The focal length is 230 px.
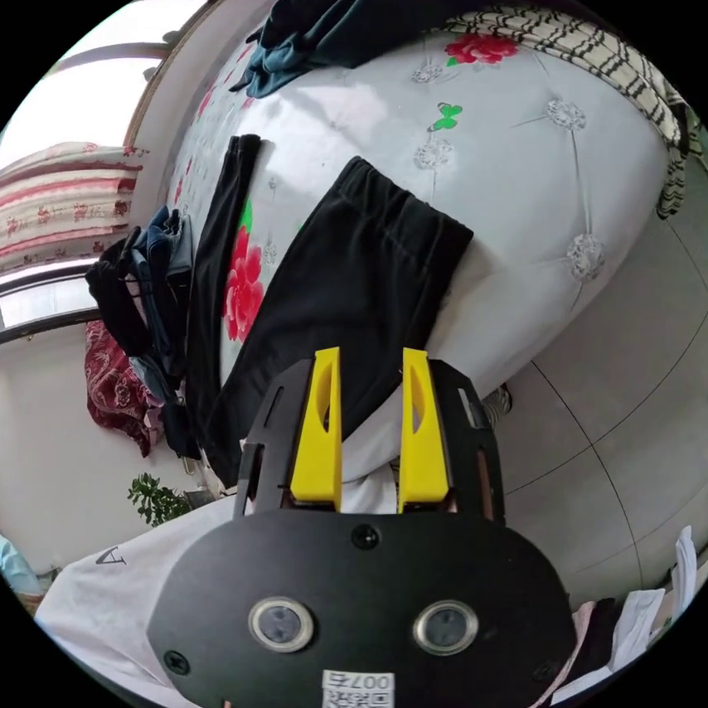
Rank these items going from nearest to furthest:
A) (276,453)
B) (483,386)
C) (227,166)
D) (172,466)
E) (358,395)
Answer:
(276,453)
(483,386)
(358,395)
(227,166)
(172,466)

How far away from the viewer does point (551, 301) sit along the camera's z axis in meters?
0.11

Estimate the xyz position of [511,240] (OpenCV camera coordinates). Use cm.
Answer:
(9.8, -7.1, 11.6)

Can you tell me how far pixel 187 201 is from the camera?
580 mm

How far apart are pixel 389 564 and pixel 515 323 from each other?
14.4 cm

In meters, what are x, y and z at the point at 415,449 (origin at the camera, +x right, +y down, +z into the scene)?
(0.020, 0.030, 0.069)

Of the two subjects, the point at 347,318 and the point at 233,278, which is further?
the point at 233,278

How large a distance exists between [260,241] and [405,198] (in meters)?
0.23

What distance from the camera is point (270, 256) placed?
0.27 metres

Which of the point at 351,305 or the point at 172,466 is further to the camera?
the point at 172,466

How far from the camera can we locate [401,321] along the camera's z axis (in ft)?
0.55

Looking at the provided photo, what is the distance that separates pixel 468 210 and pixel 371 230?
72mm

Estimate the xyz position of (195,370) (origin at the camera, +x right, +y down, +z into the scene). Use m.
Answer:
(-0.454, 0.047, 0.576)

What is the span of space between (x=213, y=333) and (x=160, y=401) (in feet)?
3.18

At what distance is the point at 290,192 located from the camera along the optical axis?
0.23 meters

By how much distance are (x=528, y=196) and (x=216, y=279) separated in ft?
1.52

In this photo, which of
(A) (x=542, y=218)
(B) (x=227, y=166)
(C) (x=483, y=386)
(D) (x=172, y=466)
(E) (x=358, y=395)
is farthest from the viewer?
(D) (x=172, y=466)

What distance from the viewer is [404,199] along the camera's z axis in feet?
0.45

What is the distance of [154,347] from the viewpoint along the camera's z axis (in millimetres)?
572

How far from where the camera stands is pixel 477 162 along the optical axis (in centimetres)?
11.5

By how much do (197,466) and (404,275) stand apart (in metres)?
1.43

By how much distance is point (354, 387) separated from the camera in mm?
210

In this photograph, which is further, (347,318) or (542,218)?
(347,318)
